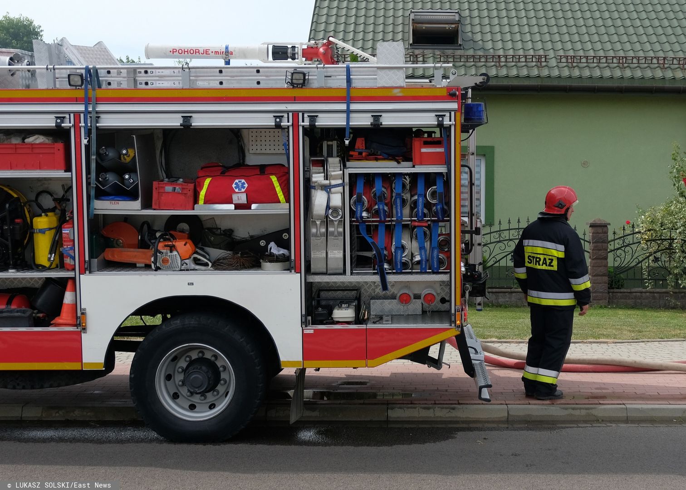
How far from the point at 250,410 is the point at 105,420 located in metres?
1.56

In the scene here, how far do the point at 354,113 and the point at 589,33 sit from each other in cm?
1174

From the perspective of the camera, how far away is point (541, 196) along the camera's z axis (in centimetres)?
1436

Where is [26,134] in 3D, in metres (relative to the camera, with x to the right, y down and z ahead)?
(-2.47, -0.86, 5.81)

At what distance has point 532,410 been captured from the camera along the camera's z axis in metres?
6.33

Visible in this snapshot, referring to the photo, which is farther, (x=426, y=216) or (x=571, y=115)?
(x=571, y=115)

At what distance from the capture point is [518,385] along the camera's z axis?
706cm

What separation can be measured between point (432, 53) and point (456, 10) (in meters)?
1.89

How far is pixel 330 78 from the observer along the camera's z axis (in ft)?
18.6

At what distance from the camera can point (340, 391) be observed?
6895 millimetres

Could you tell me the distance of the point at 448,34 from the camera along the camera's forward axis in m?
15.8

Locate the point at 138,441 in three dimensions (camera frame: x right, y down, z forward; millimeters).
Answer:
(-1607, 1543, 5863)

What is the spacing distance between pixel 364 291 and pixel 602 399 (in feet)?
8.01

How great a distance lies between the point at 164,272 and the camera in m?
5.61

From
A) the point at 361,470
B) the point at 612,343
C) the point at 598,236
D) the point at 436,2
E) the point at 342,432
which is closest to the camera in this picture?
the point at 361,470

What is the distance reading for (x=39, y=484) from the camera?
4.90 meters

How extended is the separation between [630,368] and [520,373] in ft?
3.55

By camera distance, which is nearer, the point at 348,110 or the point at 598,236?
the point at 348,110

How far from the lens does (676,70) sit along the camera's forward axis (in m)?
14.2

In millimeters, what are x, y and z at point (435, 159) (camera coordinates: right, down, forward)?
(707, -648, 5680)

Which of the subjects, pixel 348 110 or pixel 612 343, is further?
pixel 612 343

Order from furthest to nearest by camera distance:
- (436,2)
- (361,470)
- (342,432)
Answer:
1. (436,2)
2. (342,432)
3. (361,470)

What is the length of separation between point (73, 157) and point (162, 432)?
86.2 inches
